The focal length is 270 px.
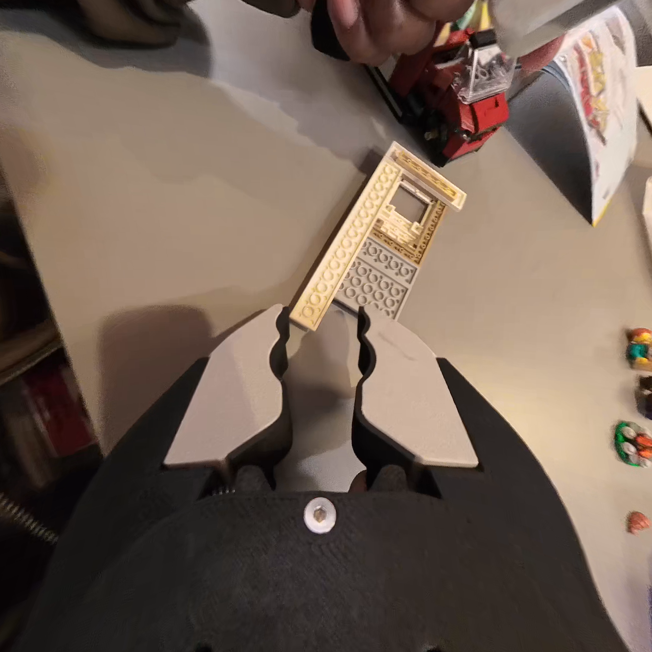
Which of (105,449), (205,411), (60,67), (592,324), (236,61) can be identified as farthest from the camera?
(592,324)

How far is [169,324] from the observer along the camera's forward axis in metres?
0.14

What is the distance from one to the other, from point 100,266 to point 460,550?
176mm

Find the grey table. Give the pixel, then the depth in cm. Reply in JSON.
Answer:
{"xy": [176, 211], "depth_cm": 15.2}

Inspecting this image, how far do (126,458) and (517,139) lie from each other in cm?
34.5

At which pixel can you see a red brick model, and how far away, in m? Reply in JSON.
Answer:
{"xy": [462, 116], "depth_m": 0.180}

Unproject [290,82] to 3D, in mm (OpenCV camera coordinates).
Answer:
(-24, -169, 190)

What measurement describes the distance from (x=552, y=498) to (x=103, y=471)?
96mm

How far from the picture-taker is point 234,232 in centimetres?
15.9

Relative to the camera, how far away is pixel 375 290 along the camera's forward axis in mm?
168

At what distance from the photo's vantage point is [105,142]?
149 mm

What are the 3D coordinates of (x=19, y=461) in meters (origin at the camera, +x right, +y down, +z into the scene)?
(-0.127, 0.056, 0.113)

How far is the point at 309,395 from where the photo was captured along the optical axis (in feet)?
0.50

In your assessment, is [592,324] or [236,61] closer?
[236,61]

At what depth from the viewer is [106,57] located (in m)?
0.16

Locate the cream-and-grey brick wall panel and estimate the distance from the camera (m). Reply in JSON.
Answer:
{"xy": [374, 254], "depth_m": 0.171}

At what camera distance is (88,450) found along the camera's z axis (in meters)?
0.13

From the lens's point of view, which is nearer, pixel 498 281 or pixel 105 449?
pixel 105 449

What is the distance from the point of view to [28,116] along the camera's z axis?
14.0cm

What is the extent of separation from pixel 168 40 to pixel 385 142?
15.2cm
